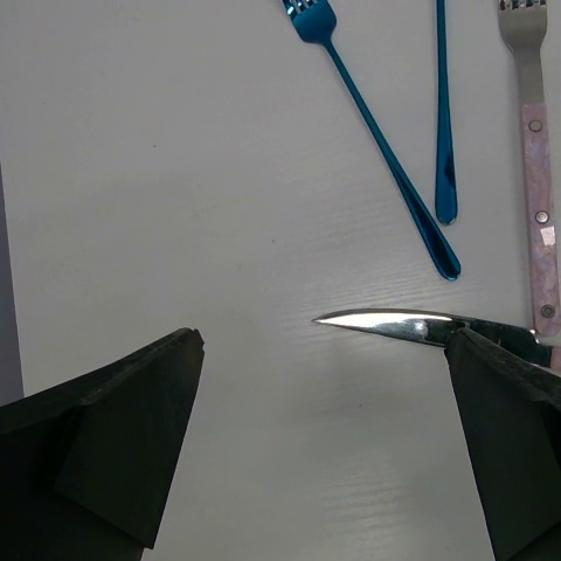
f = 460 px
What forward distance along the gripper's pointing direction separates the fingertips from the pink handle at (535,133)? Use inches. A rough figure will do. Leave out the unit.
5
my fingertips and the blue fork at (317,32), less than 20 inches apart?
Yes
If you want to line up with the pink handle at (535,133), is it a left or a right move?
right
